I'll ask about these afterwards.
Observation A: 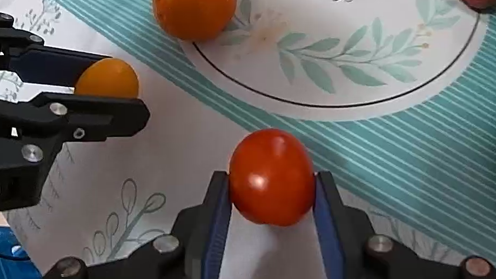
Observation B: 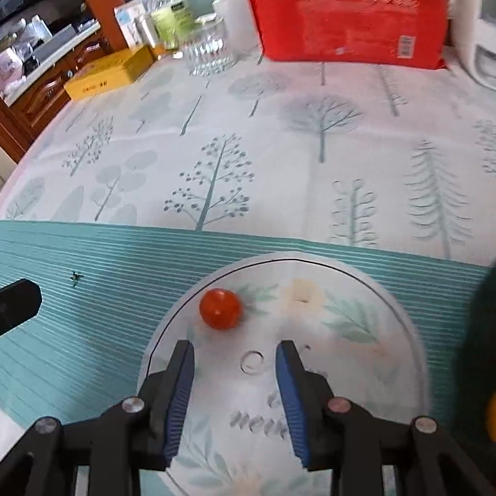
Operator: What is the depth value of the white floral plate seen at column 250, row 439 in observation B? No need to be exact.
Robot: Roughly 17 cm.
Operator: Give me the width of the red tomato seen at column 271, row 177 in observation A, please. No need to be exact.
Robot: Just about 3 cm.
